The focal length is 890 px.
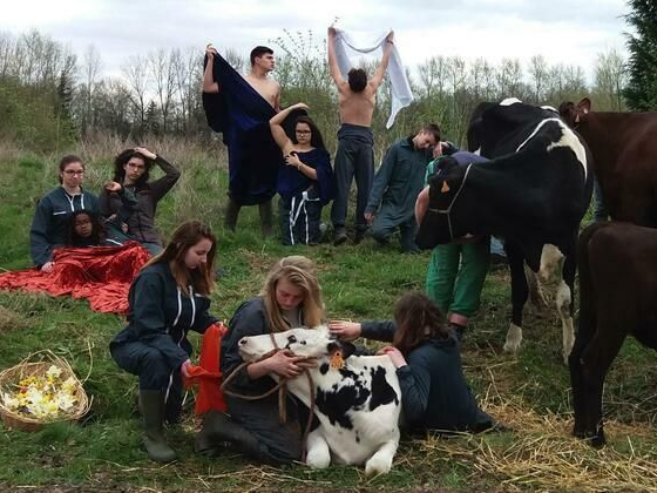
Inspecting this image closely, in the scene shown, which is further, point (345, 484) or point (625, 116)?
point (625, 116)

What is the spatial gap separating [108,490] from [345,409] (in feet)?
4.18

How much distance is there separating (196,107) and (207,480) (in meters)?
35.2

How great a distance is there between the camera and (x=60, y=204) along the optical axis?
27.8ft

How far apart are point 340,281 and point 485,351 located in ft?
7.24

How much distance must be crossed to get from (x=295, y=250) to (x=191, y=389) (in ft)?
14.1

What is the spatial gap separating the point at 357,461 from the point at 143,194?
5.00 meters

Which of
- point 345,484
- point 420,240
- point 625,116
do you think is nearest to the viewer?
point 345,484

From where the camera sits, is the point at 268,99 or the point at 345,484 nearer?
the point at 345,484

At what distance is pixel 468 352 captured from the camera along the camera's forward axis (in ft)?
23.5

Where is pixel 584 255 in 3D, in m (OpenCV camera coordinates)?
(1.55, 0.05, 5.32)

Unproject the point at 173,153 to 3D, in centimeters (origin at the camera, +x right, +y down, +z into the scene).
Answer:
(-279, -168, 1602)

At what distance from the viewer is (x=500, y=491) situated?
4.41m

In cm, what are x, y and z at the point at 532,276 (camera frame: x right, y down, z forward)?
(185, 27, 802)

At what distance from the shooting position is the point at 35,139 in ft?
72.4

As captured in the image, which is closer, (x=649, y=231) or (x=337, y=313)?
(x=649, y=231)

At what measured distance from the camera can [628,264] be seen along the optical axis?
512cm

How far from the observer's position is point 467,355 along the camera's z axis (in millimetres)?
7094

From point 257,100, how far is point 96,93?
3174 centimetres

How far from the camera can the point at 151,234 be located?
893cm

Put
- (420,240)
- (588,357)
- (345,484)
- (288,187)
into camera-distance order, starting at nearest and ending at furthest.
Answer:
1. (345,484)
2. (588,357)
3. (420,240)
4. (288,187)

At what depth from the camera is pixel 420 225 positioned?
6964 mm

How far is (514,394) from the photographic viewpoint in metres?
6.39
